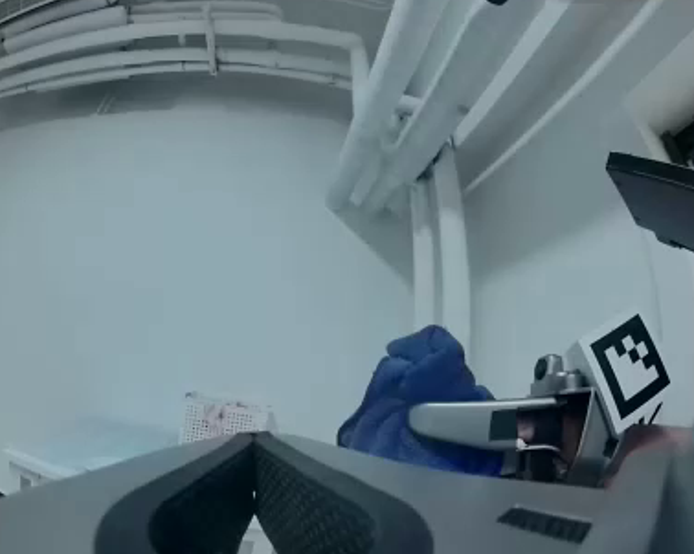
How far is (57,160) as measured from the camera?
3.452 ft

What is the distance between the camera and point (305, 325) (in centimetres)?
126.4

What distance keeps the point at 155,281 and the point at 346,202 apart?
104.9 centimetres

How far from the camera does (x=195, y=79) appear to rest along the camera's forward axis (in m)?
1.507

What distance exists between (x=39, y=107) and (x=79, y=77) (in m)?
0.669

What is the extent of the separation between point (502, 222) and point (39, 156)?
257.0 cm

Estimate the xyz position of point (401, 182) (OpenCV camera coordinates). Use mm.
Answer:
(248, -412, 1246)

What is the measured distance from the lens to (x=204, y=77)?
5.018 feet

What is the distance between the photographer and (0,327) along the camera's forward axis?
0.705 m

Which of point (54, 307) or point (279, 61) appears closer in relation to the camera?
point (54, 307)

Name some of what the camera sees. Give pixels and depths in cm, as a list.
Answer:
- cloth (410, 398): 20.8 cm

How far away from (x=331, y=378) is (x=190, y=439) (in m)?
0.666

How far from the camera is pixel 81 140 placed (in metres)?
1.138

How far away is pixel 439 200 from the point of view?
1057 mm

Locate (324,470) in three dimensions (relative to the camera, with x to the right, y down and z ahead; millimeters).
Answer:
(-3, 56, 72)

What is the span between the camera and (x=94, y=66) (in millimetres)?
977

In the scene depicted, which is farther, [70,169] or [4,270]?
[70,169]

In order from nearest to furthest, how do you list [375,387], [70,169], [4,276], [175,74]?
[375,387], [4,276], [70,169], [175,74]
